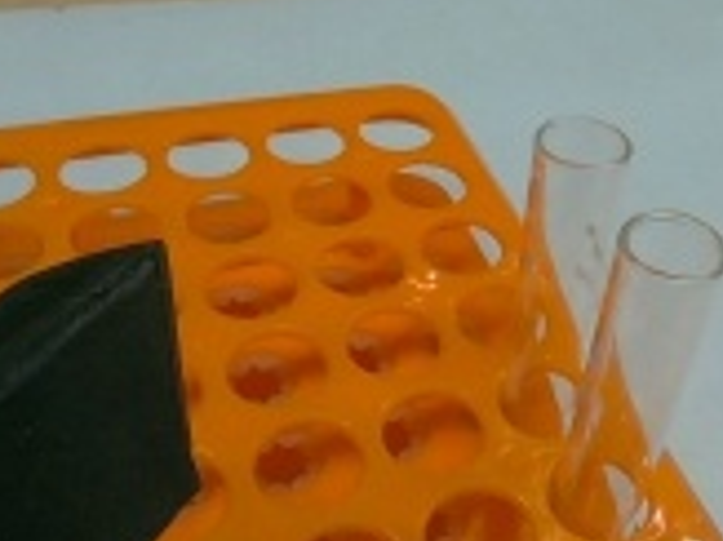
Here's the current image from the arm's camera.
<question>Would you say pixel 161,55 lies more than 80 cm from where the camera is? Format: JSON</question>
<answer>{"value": false}</answer>
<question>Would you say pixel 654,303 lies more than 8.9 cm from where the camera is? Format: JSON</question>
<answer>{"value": true}</answer>
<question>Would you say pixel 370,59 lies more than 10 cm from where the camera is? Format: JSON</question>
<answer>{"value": true}</answer>
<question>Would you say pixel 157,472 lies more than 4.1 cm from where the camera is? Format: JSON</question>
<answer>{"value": true}</answer>
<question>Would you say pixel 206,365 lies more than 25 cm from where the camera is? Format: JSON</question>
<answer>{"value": false}</answer>
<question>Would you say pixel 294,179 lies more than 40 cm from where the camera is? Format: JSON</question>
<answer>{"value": false}</answer>
